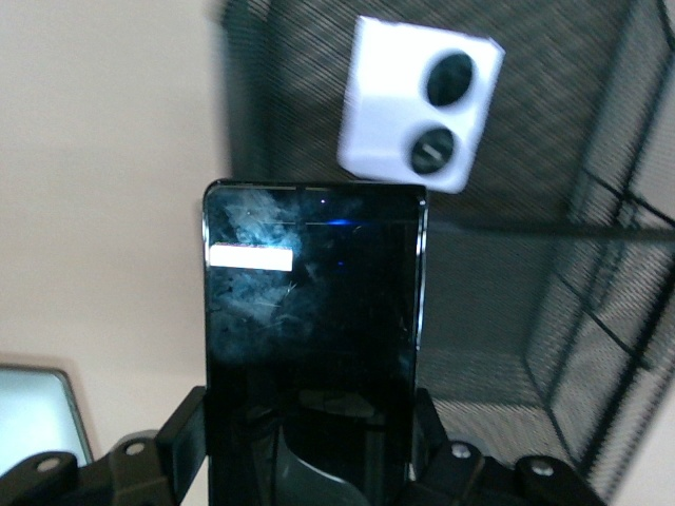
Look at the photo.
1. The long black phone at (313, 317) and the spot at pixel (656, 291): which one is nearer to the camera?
the long black phone at (313, 317)
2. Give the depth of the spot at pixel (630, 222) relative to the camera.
25.8 cm.
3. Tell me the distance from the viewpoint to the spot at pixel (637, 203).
I'd say 25.1 cm.
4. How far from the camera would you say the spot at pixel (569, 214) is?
33.4 cm.
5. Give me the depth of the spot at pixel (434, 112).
Close to 23.3 cm.
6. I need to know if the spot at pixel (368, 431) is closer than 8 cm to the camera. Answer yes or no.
No.
